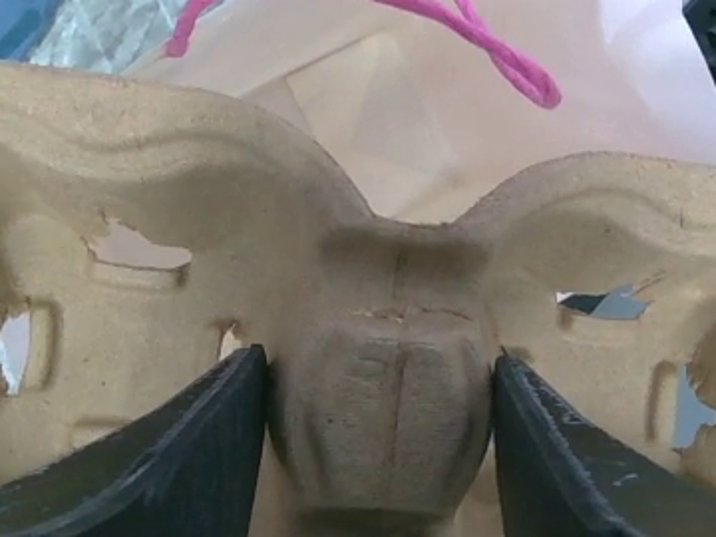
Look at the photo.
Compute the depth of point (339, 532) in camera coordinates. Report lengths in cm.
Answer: 14.3
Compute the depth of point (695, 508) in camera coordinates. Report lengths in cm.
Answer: 7.4
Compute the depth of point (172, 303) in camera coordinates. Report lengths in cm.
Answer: 16.6
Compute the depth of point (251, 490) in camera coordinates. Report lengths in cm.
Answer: 13.1
